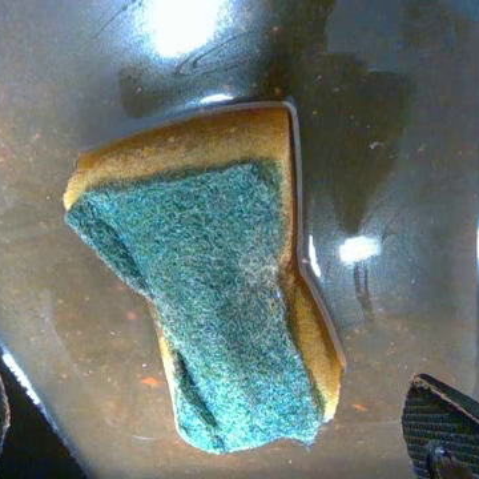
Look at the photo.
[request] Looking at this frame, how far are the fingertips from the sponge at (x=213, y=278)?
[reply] 2.6 centimetres from the fingertips.
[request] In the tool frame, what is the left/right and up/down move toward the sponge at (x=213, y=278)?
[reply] You'd move 0.3 centimetres to the right and 2.1 centimetres up.
